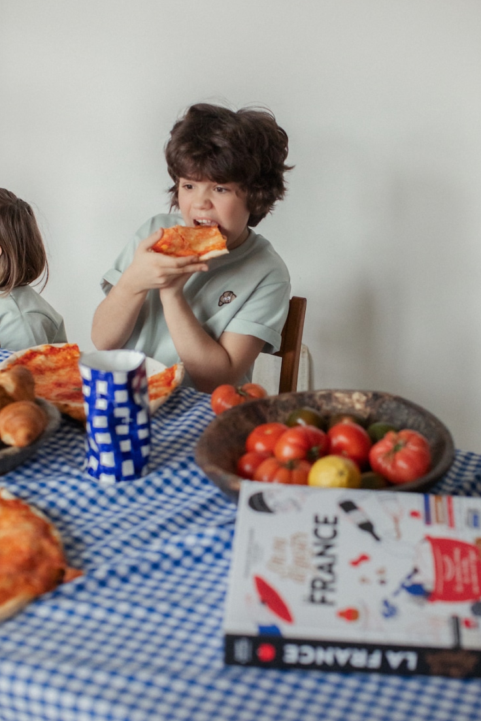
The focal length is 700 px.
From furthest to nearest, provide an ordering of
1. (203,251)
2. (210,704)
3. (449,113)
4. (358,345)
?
(358,345), (449,113), (203,251), (210,704)

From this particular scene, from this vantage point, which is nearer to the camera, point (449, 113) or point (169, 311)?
point (169, 311)

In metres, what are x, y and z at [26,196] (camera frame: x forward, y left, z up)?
(2.88, 0.89, 0.68)

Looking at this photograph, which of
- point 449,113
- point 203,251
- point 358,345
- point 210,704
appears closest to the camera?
point 210,704

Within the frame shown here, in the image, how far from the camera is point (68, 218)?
2.83m

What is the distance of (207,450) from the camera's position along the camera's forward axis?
1004 mm

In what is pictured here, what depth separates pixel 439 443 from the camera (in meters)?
1.03

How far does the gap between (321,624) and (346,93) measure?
1.90 m

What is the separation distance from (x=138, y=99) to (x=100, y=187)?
14.7 inches

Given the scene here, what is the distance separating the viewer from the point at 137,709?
68cm

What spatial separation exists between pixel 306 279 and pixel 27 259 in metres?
0.97

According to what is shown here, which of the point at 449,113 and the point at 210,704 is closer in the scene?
the point at 210,704

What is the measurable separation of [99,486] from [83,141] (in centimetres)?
197

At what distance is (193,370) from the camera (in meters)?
1.71

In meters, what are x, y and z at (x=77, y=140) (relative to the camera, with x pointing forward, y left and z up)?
(2.71, 0.64, 0.86)

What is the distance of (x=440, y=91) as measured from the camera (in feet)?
6.91

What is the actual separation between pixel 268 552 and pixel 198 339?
0.95 metres

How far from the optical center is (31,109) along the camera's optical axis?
2.74 m

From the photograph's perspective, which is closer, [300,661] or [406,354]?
[300,661]

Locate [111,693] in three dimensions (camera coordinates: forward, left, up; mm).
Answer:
(700, 130, -334)

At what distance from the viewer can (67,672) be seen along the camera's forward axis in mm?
723

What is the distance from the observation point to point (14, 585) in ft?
2.71

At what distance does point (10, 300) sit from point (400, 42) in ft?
4.58
